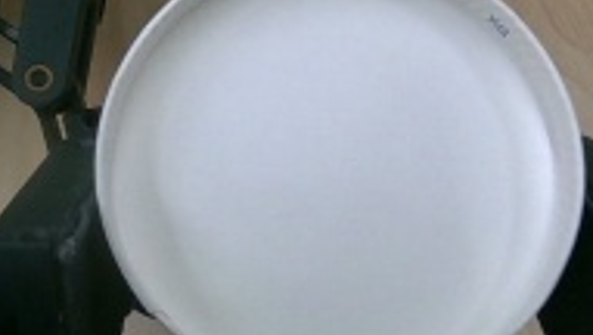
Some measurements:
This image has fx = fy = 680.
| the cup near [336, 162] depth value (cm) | 7.9 |
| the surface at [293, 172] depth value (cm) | 7.8 |
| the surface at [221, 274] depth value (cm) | 7.5 |
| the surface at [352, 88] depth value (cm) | 8.1 |
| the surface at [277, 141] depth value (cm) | 7.9 |
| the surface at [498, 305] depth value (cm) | 7.5 |
